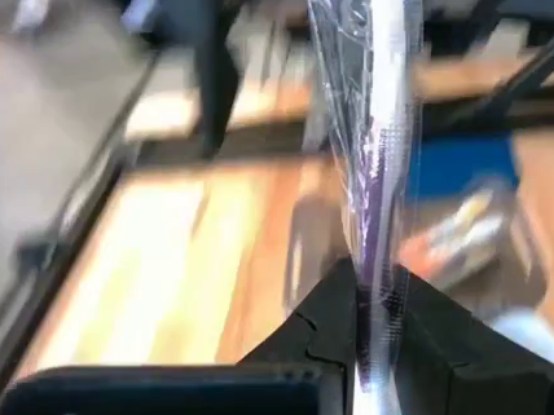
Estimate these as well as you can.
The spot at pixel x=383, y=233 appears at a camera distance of 8.2 cm.
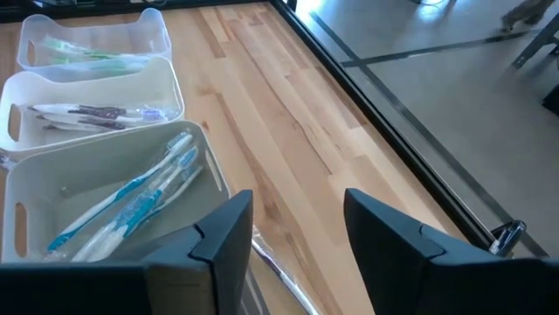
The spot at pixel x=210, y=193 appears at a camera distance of 36.3 cm.
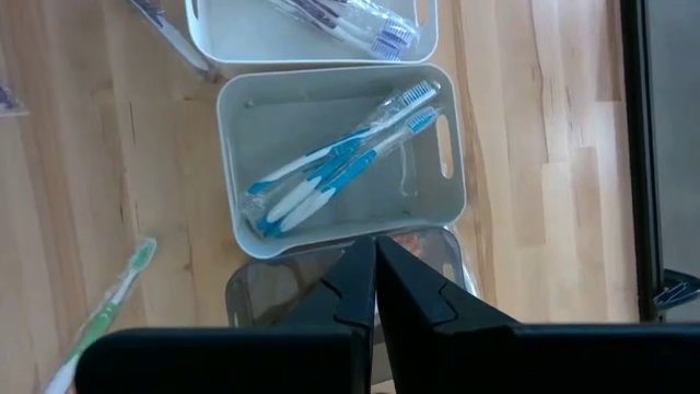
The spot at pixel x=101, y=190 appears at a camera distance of 31.0 cm.
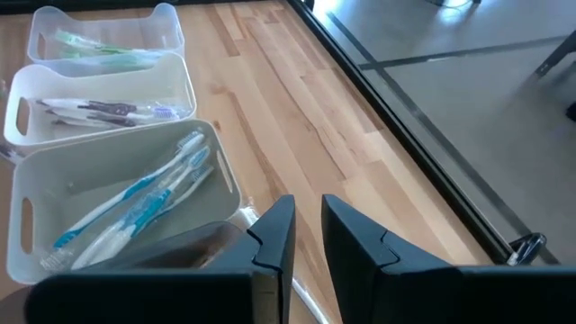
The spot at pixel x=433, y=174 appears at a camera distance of 44.3 cm.
